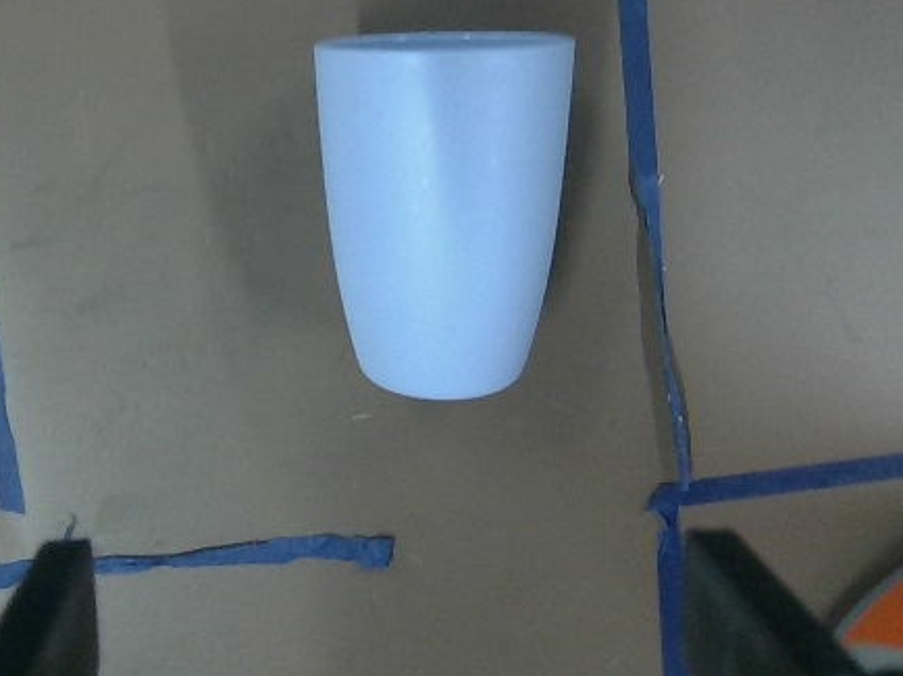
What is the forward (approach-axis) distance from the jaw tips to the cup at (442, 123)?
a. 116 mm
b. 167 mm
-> a
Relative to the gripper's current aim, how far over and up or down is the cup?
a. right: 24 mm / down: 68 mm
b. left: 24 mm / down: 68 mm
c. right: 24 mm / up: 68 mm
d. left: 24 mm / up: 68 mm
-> c
